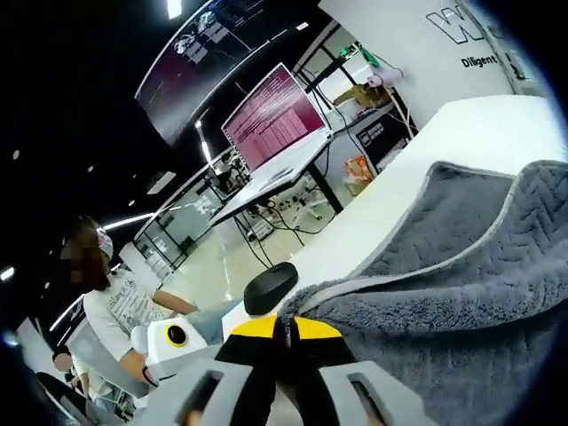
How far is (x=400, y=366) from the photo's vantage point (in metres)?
0.085

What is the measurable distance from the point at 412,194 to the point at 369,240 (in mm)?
110

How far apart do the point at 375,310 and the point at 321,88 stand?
4.319 m

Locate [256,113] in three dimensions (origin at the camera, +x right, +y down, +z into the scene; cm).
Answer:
(-8.7, -35.0, 48.4)

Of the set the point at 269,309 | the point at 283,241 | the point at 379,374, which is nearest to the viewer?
the point at 379,374

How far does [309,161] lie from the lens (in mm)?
319

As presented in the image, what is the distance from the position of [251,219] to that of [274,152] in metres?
2.605

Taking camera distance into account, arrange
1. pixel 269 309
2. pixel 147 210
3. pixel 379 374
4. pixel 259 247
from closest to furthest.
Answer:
pixel 379 374 < pixel 269 309 < pixel 259 247 < pixel 147 210

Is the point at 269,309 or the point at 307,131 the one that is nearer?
the point at 269,309

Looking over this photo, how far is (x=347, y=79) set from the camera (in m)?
2.496

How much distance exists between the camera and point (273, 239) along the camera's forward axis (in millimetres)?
2516

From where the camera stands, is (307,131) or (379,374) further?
(307,131)

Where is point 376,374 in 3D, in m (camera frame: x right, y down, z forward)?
(0.034, 0.054, 0.047)

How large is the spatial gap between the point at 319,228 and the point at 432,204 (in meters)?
1.798

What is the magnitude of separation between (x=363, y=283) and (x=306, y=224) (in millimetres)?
2097

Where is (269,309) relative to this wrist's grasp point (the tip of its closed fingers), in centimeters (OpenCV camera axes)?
(-3.4, 5.7, 11.8)

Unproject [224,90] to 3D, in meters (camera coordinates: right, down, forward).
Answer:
(-0.174, -0.399, 0.409)

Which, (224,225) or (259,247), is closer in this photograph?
(259,247)

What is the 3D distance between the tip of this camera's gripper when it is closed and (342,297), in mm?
31

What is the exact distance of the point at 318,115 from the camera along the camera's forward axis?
1.312ft

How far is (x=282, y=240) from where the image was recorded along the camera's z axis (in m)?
2.278

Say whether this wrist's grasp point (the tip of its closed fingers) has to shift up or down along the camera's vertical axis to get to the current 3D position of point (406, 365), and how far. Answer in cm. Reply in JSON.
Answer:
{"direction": "down", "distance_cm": 3.9}

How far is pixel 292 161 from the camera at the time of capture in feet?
1.221

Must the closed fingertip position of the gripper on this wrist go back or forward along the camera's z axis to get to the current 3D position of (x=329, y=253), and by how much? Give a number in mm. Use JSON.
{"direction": "forward", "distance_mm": 147}

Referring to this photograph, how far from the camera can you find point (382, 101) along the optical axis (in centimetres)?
171.4

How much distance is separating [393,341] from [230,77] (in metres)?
0.614

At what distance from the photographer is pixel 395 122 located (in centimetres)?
176.6
